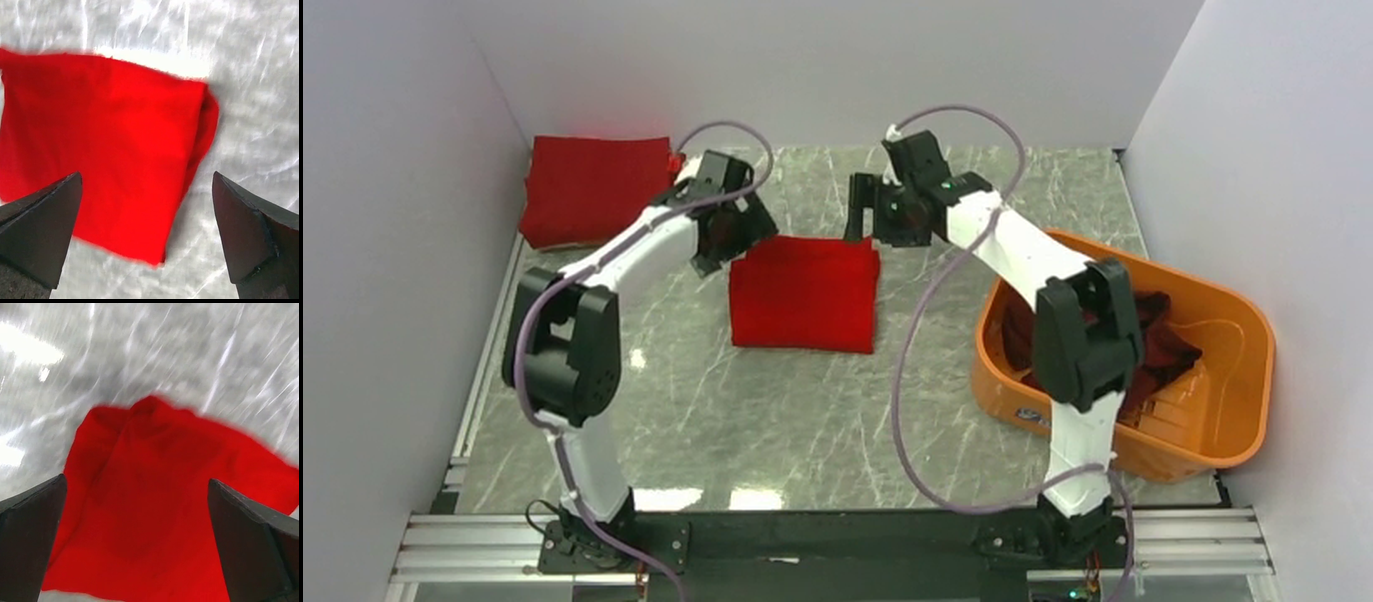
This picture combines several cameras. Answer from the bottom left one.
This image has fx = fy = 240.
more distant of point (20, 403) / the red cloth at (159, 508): red cloth at (159, 508)
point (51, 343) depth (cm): 18.4
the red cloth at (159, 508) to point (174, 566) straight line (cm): 7.4
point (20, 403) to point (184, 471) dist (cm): 15.7
